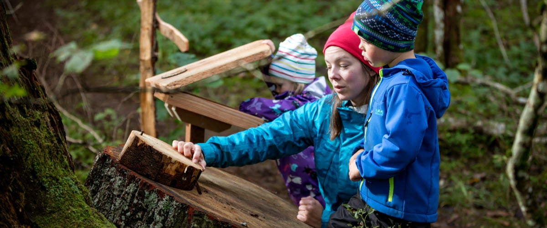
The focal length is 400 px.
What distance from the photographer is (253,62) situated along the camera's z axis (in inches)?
113

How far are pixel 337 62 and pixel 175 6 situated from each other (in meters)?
7.31

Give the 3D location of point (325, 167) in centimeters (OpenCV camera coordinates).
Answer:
(32, 33, 248)

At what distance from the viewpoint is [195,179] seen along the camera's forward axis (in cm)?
198

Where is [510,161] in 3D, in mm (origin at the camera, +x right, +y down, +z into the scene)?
(1963, 391, 3307)

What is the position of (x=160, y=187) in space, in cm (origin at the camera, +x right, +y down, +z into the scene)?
(-52, 34, 183)

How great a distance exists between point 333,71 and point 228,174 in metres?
1.16

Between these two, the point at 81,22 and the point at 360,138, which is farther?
the point at 81,22

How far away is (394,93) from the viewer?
1.78 meters

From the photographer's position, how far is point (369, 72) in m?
2.19

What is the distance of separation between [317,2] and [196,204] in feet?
25.4

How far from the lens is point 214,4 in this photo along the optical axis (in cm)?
859

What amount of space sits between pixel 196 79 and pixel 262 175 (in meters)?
2.42

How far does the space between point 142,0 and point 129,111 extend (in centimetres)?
230

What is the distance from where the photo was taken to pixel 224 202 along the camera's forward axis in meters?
2.08

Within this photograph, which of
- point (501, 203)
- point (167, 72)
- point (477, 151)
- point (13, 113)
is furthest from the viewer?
point (477, 151)

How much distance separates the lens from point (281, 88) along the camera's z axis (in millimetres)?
3174

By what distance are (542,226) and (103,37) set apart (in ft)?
24.9

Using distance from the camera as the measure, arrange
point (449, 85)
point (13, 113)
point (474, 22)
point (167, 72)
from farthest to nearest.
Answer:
point (474, 22) > point (449, 85) > point (167, 72) > point (13, 113)

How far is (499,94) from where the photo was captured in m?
5.62

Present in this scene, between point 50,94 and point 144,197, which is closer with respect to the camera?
point 144,197

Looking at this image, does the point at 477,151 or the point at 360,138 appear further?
the point at 477,151

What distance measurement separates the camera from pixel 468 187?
4.35m
